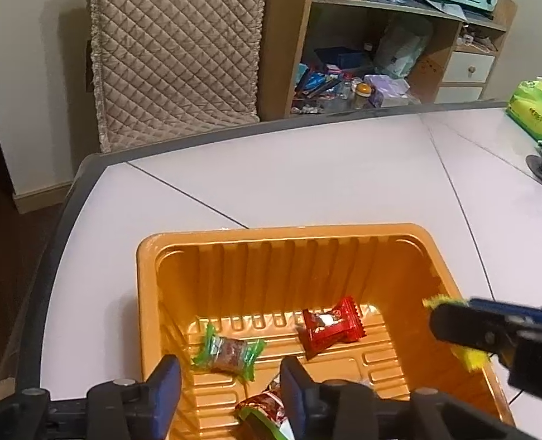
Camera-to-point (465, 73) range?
It's roughly 128 centimetres from the lens.

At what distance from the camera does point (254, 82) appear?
Looks like 110 centimetres.

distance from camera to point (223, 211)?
That's 39 centimetres.

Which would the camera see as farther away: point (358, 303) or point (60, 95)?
Point (60, 95), I'd say.

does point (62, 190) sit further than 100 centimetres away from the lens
Yes

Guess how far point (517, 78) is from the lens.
About 127 centimetres.

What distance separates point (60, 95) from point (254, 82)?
59 centimetres

